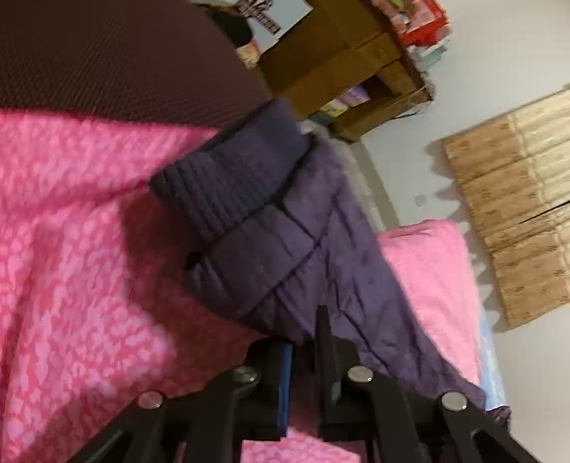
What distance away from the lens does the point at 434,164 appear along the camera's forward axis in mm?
1967

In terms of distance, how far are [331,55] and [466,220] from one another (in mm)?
1481

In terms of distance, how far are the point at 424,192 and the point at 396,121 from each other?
574 millimetres

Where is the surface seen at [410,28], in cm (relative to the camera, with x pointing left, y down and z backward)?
(-75.6, -127.1, -145.2)

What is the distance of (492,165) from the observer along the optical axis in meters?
1.683

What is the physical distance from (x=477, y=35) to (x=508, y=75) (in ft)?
1.341

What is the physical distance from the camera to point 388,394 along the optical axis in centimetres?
6.6

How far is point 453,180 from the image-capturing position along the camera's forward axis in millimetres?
1898

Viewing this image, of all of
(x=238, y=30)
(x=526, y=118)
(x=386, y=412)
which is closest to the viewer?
(x=386, y=412)

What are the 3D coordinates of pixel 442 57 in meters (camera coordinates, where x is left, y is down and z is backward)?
(-1.173, -1.334, -1.802)

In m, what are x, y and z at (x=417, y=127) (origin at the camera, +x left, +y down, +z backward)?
(-0.973, -0.779, -2.002)

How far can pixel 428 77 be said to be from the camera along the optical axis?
1729 millimetres

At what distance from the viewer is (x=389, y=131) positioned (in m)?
2.122

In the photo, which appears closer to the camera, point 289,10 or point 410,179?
point 289,10

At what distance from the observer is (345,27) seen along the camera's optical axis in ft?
3.587

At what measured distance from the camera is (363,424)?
0.206ft

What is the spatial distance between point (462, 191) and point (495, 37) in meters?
1.301

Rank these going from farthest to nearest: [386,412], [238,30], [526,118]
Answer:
[526,118] > [238,30] > [386,412]

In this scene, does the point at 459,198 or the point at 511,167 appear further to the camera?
the point at 459,198

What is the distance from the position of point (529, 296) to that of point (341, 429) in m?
2.316

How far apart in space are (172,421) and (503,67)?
2537 mm

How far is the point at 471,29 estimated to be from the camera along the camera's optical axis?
162.4cm

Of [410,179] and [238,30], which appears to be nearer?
[238,30]
